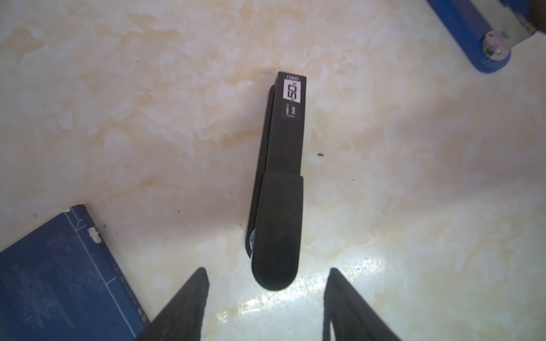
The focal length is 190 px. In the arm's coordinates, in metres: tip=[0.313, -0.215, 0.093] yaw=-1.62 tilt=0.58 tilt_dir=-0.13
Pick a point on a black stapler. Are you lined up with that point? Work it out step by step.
Black stapler: pixel (273, 230)
Spot straight below the gripper: (263, 270)
Error right in the image ≈ 0.007 m
Error up in the image ≈ 0.019 m
Image right, in the arm's axes = (cos(yaw), sin(yaw)) = (cos(-1.62), sin(-1.62)) = (-0.049, -0.999)
Image up, in the arm's axes = (-sin(yaw), cos(yaw)) = (0.999, -0.049)
Move = error right · image right + error up · image up = 0.007 · (-0.049, -0.999) + 0.019 · (0.999, -0.049) = (0.019, -0.008) m
Target = tip + move = (0.313, -0.215) + (0.019, -0.008) = (0.332, -0.223) m
Length of the move = √(0.019² + (-0.008)²) = 0.021 m
Lined up (within 0.02 m)? 0.021 ≥ 0.02, so no
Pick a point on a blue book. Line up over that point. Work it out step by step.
Blue book: pixel (67, 296)
Spot straight below the gripper: (263, 270)
Error right in the image ≈ -0.157 m
Error up in the image ≈ -0.038 m
Image right, in the arm's axes = (cos(yaw), sin(yaw)) = (cos(-1.62), sin(-1.62)) = (-0.049, -0.999)
Image up, in the arm's axes = (-sin(yaw), cos(yaw)) = (0.999, -0.049)
Move = error right · image right + error up · image up = -0.157 · (-0.049, -0.999) + (-0.038) · (0.999, -0.049) = (-0.030, 0.159) m
Target = tip + move = (0.313, -0.215) + (-0.030, 0.159) = (0.283, -0.056) m
Length of the move = √((-0.030)² + 0.159²) = 0.162 m
Lined up before moving (within 0.02 m)? 0.162 ≥ 0.02, so no
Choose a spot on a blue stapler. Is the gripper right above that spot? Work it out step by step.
Blue stapler: pixel (488, 26)
Spot straight below the gripper: (263, 270)
Error right in the image ≈ 0.221 m
Error up in the image ≈ 0.187 m
Image right, in the arm's axes = (cos(yaw), sin(yaw)) = (cos(-1.62), sin(-1.62)) = (-0.049, -0.999)
Image up, in the arm's axes = (-sin(yaw), cos(yaw)) = (0.999, -0.049)
Move = error right · image right + error up · image up = 0.221 · (-0.049, -0.999) + 0.187 · (0.999, -0.049) = (0.176, -0.230) m
Target = tip + move = (0.313, -0.215) + (0.176, -0.230) = (0.489, -0.445) m
Length of the move = √(0.176² + (-0.230)²) = 0.290 m
Lined up (within 0.02 m)? 0.290 ≥ 0.02, so no
